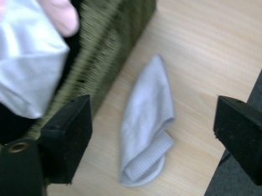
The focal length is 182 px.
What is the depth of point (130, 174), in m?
0.233
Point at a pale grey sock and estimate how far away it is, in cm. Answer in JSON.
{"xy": [146, 125], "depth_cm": 24.0}
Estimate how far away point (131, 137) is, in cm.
24.0
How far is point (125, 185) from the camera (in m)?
0.235
